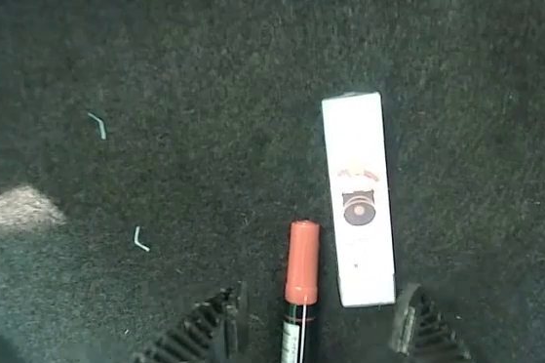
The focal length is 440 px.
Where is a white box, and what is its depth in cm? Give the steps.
Position in the image: (352, 116)
Edge pixels: (350, 93), (369, 304)
Size in pixels = √((369 - 350)² + (304 - 93)²) = 212 px
Actual size ≈ 7.2 cm
Depth = focal length · actual size / size in pixels = 440 · 7.2 / 212 = 14.9 cm
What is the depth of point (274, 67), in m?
0.147
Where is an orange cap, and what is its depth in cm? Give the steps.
Position in the image: (300, 290)
Edge pixels: (300, 305), (303, 221)
Size in pixels = √((303 - 300)² + (305 - 221)²) = 84 px
Actual size ≈ 2.8 cm
Depth = focal length · actual size / size in pixels = 440 · 2.8 / 84 = 14.7 cm
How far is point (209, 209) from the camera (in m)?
0.154
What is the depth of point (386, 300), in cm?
15.3
